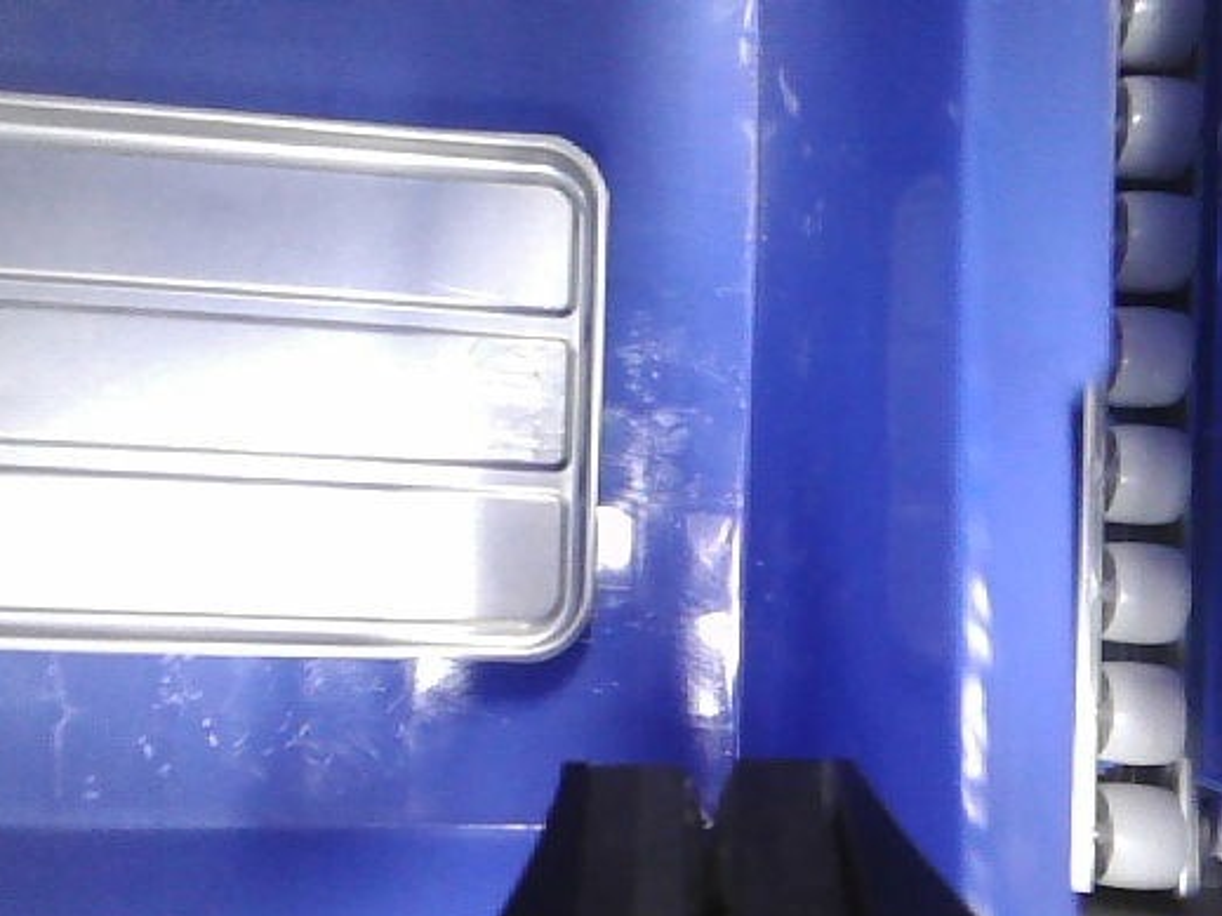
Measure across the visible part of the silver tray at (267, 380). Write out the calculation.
True size ≈ 14.8 cm
Opposite edges: (259, 651), (275, 119)
Apparent size = √((275 - 259)² + (651 - 119)²) = 532 px
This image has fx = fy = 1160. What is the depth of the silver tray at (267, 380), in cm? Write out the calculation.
Distance = focal length · true size / apparent size = 1160 · 14.8 / 532 = 32.3 cm
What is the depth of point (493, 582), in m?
0.32
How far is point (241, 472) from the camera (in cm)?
31.8
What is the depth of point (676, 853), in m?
0.09
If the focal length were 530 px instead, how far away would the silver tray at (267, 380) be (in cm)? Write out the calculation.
Distance = focal length · true size / apparent size = 530 · 14.8 / 532 = 14.7 cm
